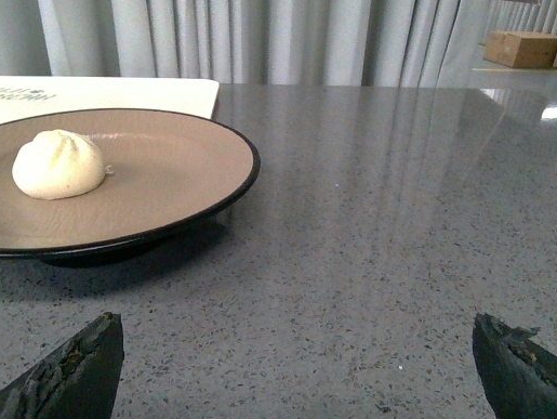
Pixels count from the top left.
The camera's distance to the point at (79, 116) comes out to 353 mm.
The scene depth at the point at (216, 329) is 211 mm.
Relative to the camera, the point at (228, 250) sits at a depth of 276 mm.
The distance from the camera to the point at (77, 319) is 212 mm.
